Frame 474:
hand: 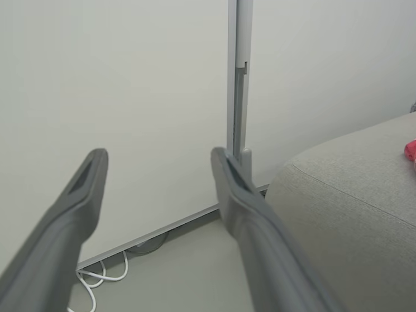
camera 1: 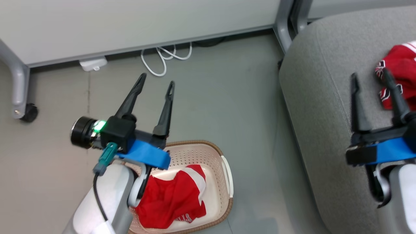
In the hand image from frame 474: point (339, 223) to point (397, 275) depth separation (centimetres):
6.9
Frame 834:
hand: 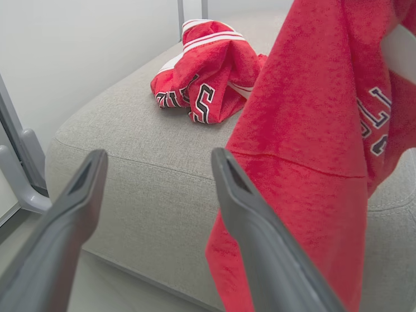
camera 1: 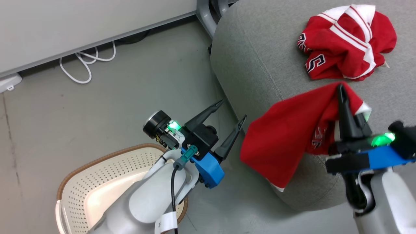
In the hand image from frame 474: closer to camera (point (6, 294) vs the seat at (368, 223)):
point (6, 294)
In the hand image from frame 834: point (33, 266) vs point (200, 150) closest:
point (33, 266)
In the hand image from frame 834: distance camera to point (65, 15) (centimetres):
68.9
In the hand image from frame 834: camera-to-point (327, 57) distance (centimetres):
15.6
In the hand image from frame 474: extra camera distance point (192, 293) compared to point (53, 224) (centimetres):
63.1
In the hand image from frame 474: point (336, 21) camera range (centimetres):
90.4
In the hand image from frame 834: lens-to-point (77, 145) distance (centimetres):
40.7
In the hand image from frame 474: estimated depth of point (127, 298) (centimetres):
67.6
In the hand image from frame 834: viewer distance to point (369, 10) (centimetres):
15.2
